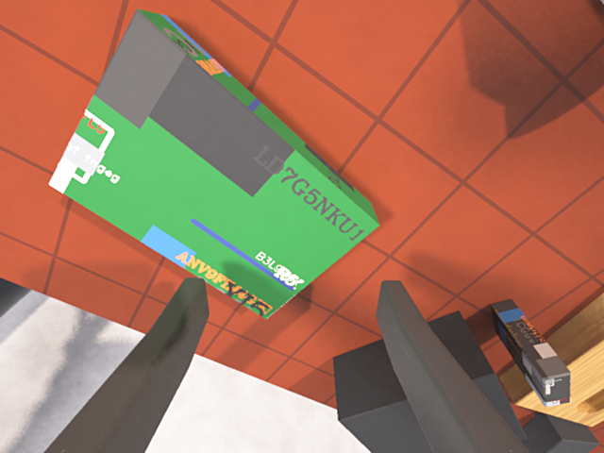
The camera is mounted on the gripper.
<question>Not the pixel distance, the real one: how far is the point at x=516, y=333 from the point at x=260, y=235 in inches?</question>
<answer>About 6.3 in</answer>
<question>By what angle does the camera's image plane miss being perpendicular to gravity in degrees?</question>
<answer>About 30 degrees</answer>
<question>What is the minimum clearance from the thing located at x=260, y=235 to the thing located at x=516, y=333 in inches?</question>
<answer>About 4.4 in</answer>
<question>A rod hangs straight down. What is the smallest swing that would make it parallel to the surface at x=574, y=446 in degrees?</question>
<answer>About 89 degrees</answer>
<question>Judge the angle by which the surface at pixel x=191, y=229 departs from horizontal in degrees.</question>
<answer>About 0 degrees</answer>
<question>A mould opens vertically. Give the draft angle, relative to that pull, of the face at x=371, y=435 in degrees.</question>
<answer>About 90 degrees</answer>
